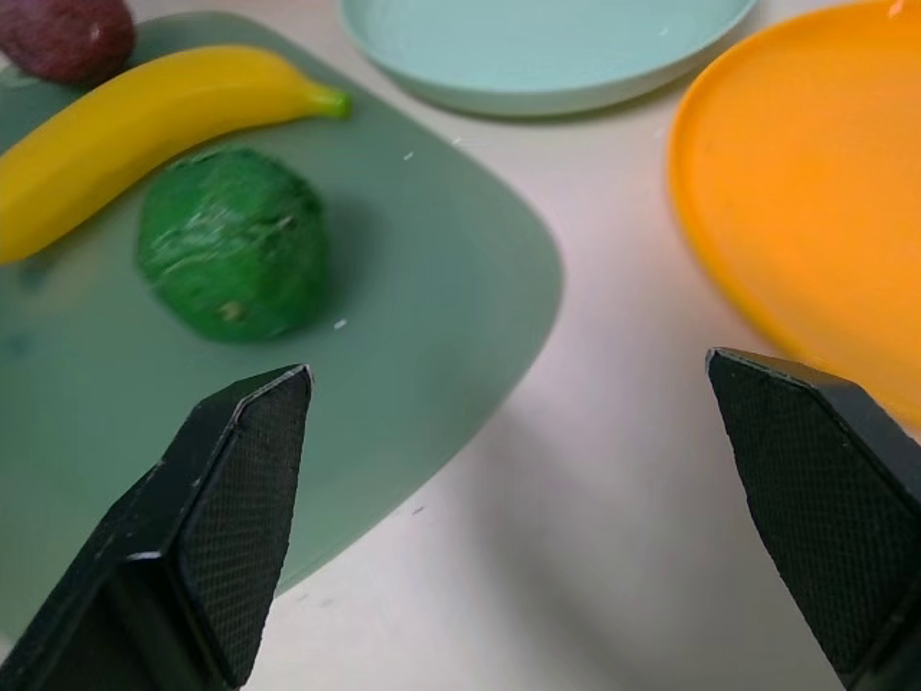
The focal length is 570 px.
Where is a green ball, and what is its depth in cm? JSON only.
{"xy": [232, 244], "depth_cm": 15.7}
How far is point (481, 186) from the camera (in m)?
0.229
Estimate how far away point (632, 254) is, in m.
0.202
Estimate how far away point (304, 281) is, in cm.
17.1
